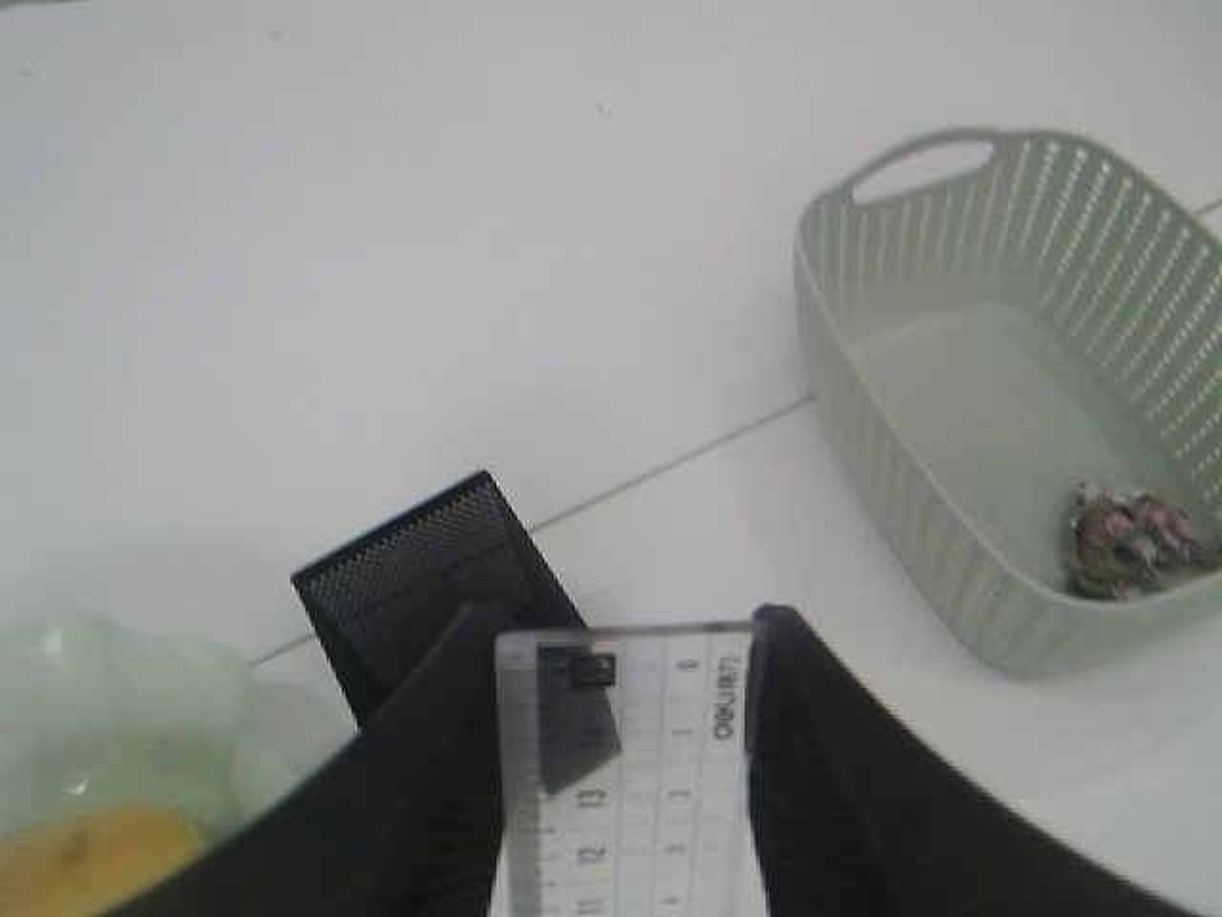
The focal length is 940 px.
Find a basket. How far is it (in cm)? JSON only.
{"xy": [919, 478], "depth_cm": 32.2}
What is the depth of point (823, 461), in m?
0.43
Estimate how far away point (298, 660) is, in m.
0.40
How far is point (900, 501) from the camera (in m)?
0.35
